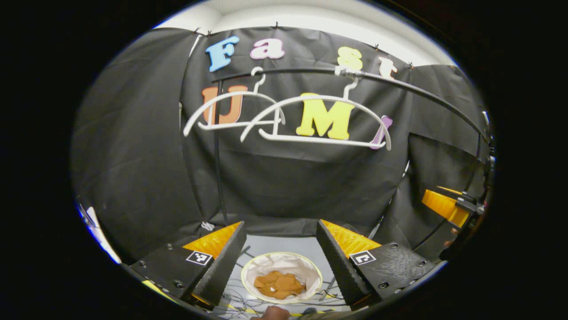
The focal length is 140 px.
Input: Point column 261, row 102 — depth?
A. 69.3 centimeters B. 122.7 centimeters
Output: A
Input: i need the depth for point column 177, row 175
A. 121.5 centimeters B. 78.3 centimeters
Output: B
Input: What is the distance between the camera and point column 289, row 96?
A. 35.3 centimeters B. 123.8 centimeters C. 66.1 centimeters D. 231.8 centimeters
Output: C
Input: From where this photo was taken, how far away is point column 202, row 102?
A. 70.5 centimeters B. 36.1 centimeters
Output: A
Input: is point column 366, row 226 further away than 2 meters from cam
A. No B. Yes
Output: A
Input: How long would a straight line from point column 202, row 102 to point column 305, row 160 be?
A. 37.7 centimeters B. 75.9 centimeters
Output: B
